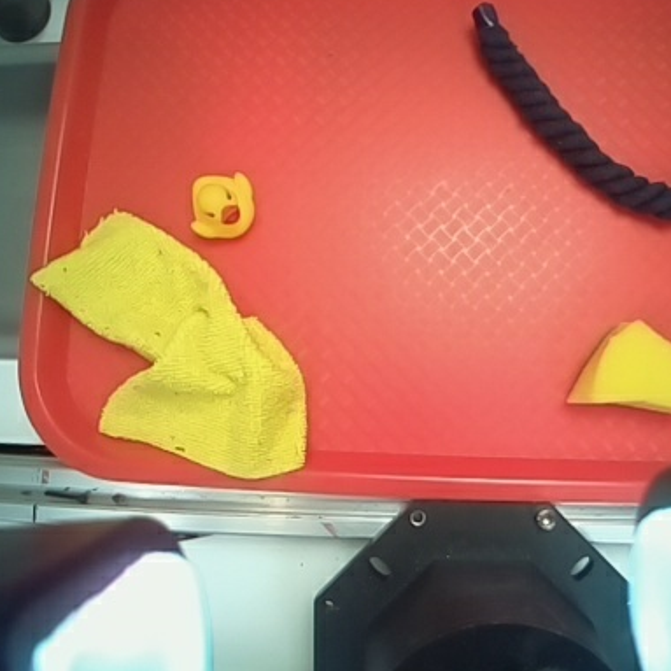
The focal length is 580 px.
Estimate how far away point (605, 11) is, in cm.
30.9
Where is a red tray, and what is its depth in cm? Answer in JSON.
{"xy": [417, 477], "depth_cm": 27.3}
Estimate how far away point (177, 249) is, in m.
0.285
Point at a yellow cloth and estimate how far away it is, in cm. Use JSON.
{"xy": [190, 354], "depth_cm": 26.2}
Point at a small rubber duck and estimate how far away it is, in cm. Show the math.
Location: (223, 205)
Opposite edges: (223, 176), (223, 239)
Span in pixels = 239 - 176 = 63 px
Physical span ≈ 3.1 cm
Depth = focal length * physical span / span in pixels = 580 * 3.1 / 63 = 28.5 cm
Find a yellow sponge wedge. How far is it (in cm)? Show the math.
Location: (645, 372)
Opposite edges: (641, 409), (650, 327)
Span in pixels = sqrt((650 - 641)^2 + (409 - 327)^2) = 82 px
Physical span ≈ 3.8 cm
Depth = focal length * physical span / span in pixels = 580 * 3.8 / 82 = 26.9 cm
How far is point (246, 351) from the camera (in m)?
0.259
